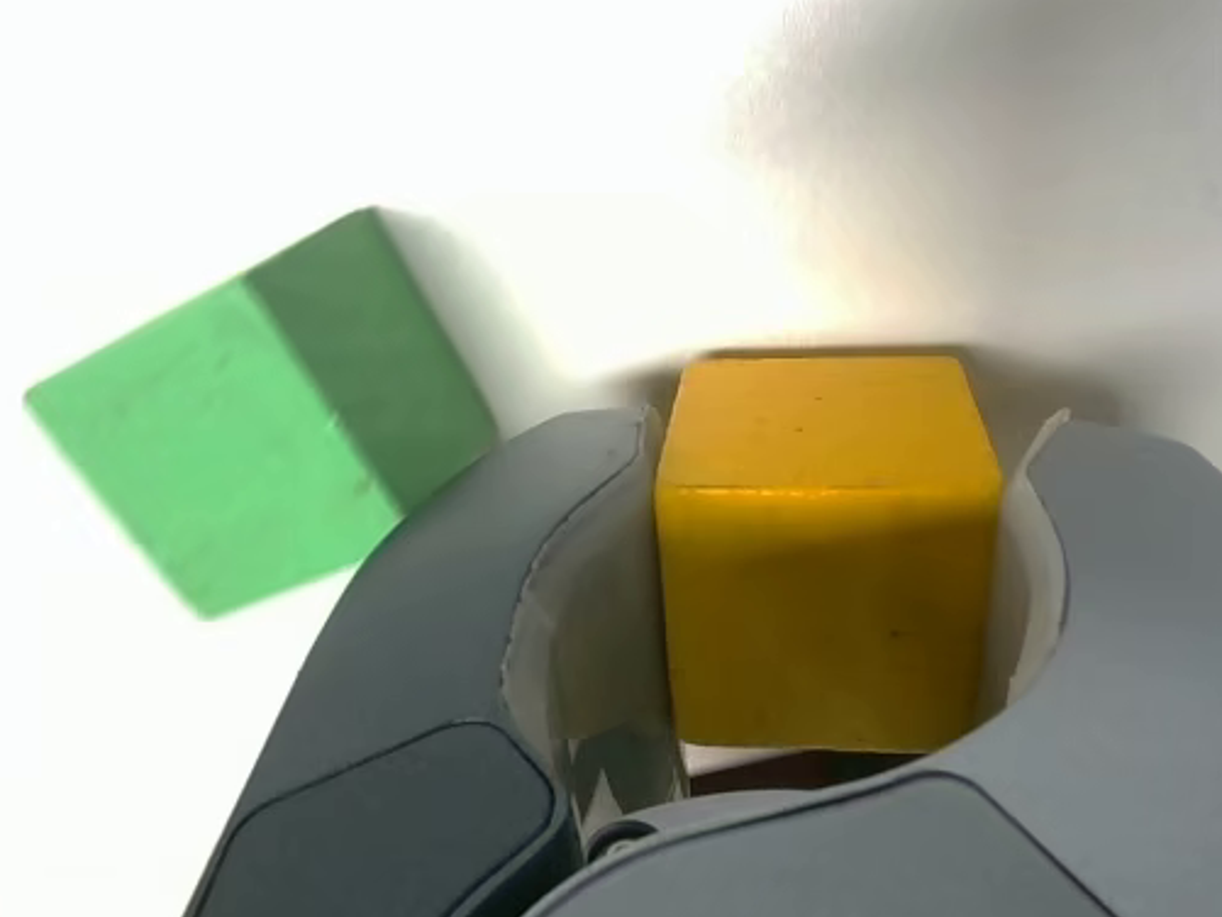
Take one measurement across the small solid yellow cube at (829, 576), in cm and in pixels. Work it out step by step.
Physical size ≈ 5.3 cm
Edges: (829, 357), (829, 747)
Apparent size = 747 − 357 = 390 px
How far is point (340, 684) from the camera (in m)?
0.08
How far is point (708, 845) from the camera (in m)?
0.06
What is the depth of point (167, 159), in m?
0.15
